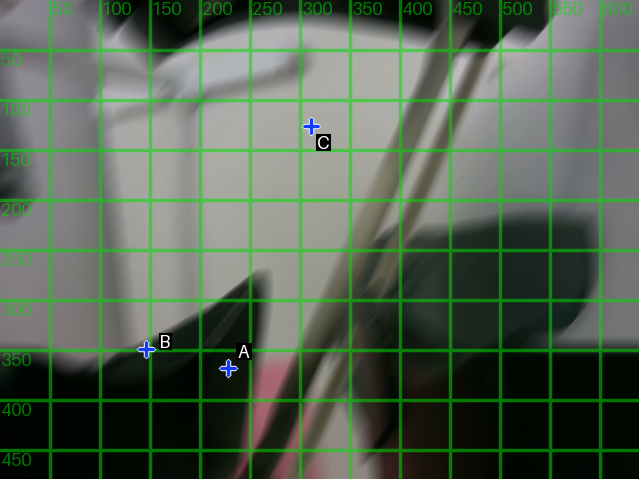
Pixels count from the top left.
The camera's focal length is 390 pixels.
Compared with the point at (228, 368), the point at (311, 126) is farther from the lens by 0.328 m.
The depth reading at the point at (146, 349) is 0.083 m.
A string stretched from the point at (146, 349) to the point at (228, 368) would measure 0.019 m.
